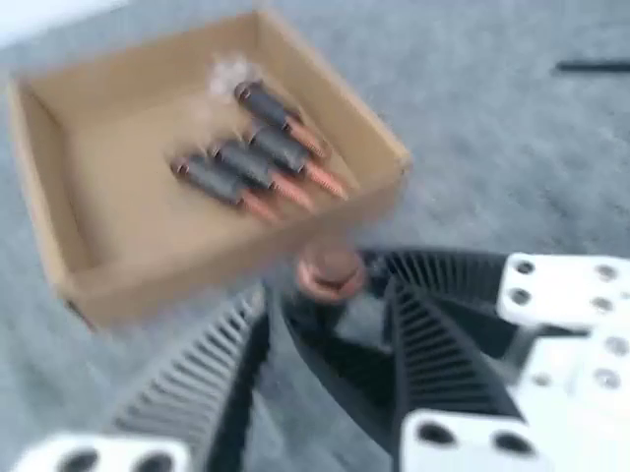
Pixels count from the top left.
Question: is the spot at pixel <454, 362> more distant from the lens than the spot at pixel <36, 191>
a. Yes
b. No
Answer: b

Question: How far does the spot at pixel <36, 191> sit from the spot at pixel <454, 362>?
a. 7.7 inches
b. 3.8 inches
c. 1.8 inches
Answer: a

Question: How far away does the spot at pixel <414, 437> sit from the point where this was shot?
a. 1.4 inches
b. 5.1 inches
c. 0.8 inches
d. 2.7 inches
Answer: d

